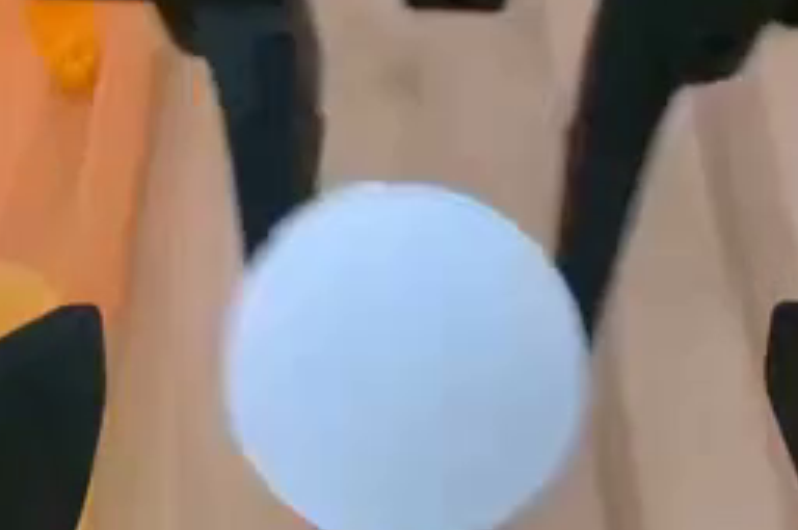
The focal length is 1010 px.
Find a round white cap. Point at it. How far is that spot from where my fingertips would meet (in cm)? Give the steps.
Where the fingertips would meet: pixel (445, 354), depth: about 11.0 cm
Round white cap: pixel (409, 375), depth: about 12.1 cm
Forward = object depth - fingertip depth = 12.1 - 11.0 = 1.1 cm
Right of the fingertips: about -0.3 cm
Down from the fingertips: about 0.5 cm
Straight-line distance = sqrt(forward^2 + right^2 + down^2) = sqrt(1.1^2 + (-0.3)^2 + 0.5^2) = 1.2 cm
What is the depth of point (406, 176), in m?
0.338
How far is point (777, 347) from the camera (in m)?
0.107
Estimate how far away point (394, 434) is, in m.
0.121
